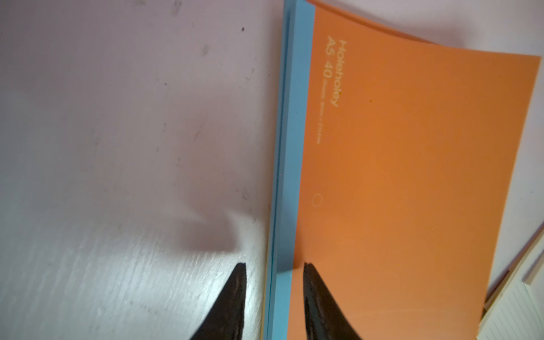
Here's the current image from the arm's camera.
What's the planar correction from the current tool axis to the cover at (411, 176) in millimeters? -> Right by 83 millimetres and up by 32 millimetres.
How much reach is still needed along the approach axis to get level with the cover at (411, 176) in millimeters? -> ~37 millimetres.
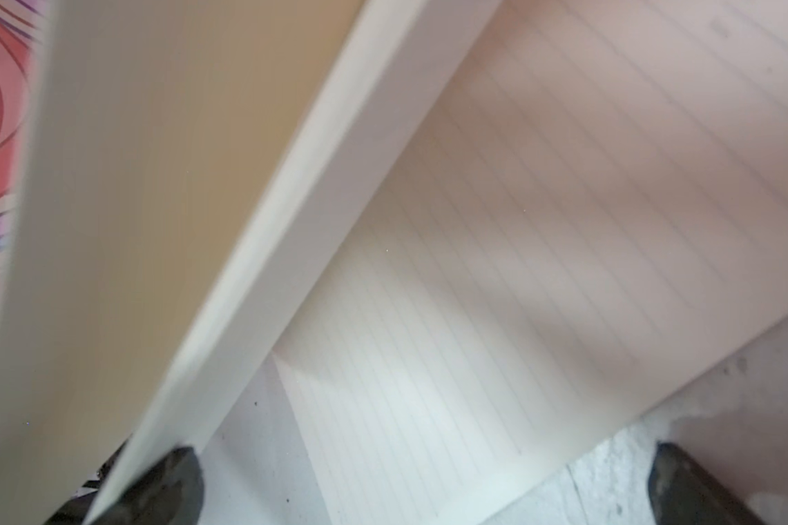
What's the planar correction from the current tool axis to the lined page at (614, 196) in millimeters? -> Right by 41 millimetres and up by 43 millimetres.
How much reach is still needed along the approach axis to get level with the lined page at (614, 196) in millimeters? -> ~34 millimetres.
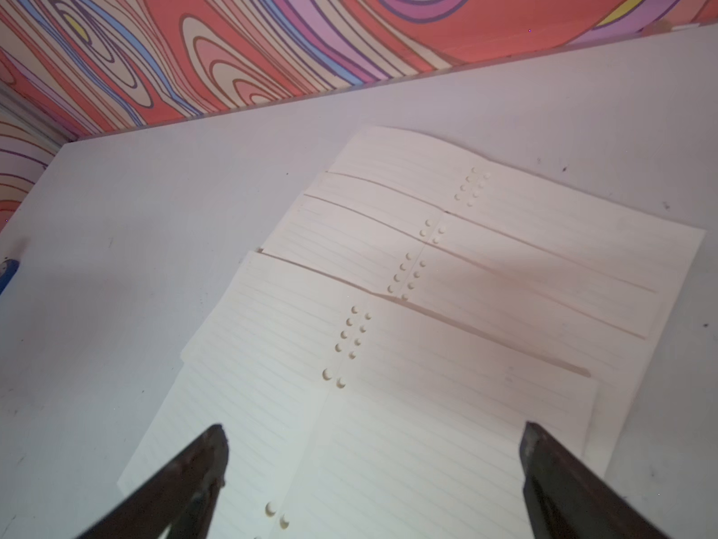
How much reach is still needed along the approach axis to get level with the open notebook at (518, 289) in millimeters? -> ~128 millimetres.
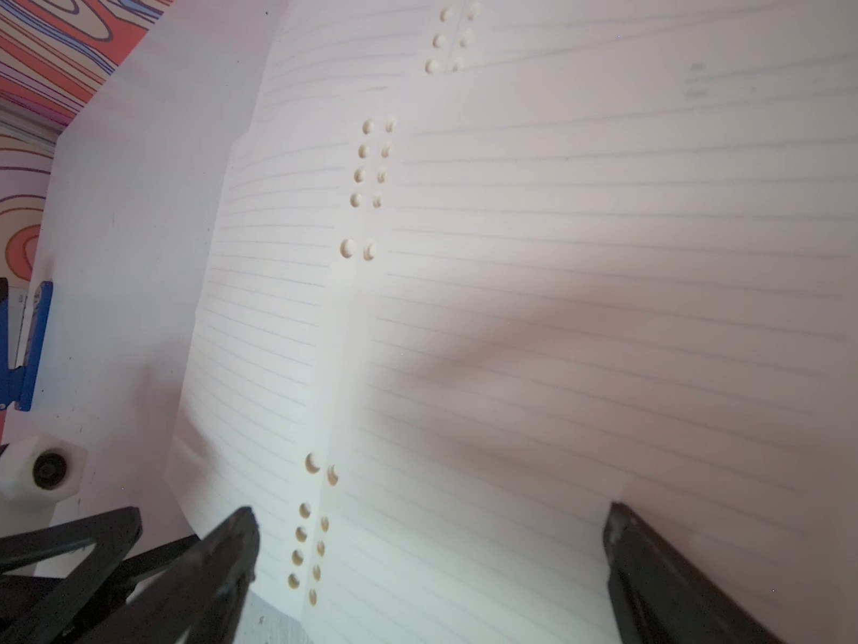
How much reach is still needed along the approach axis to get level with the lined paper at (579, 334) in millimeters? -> ~34 millimetres.
